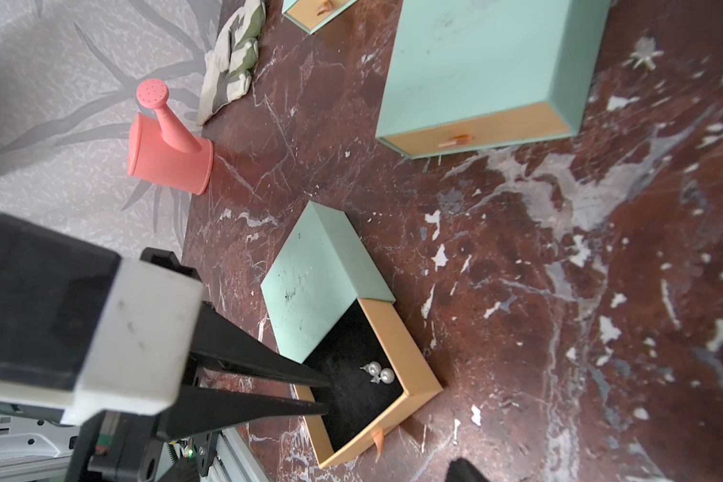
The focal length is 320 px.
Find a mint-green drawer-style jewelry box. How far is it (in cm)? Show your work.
Pixel: (493, 62)
Opposite edges: (387, 77), (591, 77)
Apparent size = 591 - 387 = 204 px
Actual size ~ 9.6 cm
Depth = focal length * actual size / apparent size = 320 * 9.6 / 204 = 15.1 cm
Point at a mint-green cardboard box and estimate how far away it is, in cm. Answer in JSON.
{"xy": [324, 274], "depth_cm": 22.0}
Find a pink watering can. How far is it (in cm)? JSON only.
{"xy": [171, 158], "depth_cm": 52.7}
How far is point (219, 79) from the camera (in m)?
0.558
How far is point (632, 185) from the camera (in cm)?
12.7
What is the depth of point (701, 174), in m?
0.113
